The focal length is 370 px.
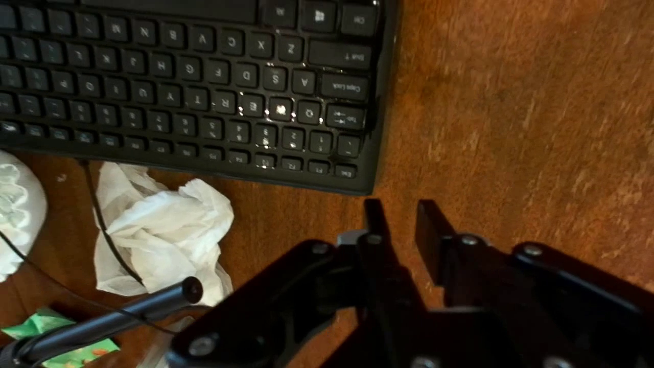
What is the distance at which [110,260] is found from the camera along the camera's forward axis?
12.90 inches

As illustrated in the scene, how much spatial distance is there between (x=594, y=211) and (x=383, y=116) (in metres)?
0.175

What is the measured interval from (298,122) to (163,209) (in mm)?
130

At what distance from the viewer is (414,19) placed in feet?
0.765

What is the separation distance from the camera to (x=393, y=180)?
283 millimetres

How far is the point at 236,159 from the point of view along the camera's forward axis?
0.262 meters

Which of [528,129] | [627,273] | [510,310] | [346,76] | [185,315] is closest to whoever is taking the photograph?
[510,310]

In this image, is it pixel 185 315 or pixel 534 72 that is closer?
pixel 534 72

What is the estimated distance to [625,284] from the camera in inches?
4.10

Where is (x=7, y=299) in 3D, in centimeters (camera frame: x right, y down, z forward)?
(-33.7, 11.9, 39.3)

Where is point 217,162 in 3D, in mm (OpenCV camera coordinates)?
(-80, -16, 269)

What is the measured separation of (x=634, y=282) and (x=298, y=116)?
0.295 metres

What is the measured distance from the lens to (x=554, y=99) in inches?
9.63

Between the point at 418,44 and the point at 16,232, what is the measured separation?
0.320m

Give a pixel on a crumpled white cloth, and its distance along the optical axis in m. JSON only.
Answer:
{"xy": [168, 230], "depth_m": 0.309}

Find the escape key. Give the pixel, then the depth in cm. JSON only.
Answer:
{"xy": [346, 170], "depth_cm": 25.6}

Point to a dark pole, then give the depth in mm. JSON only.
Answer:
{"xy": [112, 317], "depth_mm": 308}

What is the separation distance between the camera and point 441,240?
13.5 centimetres

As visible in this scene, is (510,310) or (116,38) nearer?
(510,310)

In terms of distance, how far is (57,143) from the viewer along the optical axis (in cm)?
27.7
